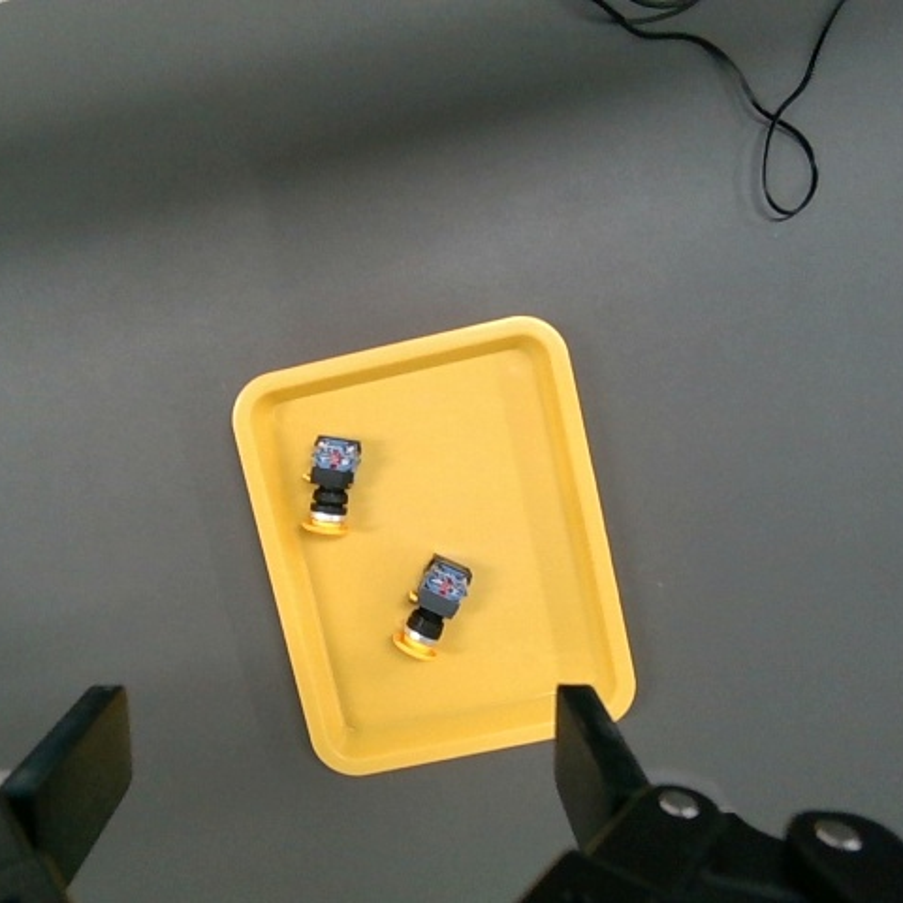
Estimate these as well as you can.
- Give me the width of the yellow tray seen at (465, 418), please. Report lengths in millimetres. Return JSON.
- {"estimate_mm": 264}
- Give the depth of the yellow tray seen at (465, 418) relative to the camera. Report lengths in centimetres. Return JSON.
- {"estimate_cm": 59.3}
